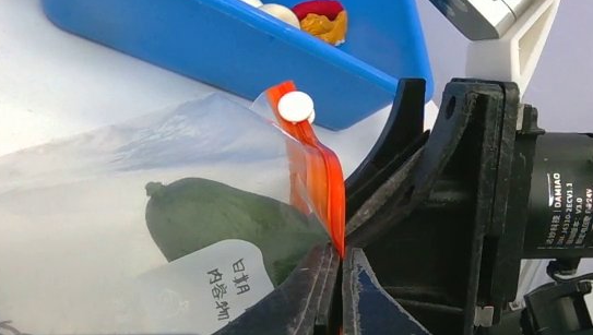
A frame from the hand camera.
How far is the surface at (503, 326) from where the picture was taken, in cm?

Depth: 51.8cm.

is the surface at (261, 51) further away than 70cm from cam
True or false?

false

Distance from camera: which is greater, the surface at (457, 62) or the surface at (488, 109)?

The surface at (457, 62), by depth.

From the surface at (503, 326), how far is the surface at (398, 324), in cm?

My estimate is 51.7cm.

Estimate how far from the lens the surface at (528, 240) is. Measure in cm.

Around 17.7cm.

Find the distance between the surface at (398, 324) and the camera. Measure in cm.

I'd estimate 8.2cm.

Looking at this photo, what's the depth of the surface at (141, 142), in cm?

41.0cm or so.

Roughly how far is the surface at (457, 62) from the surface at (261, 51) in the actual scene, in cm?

I'd say 42.7cm.

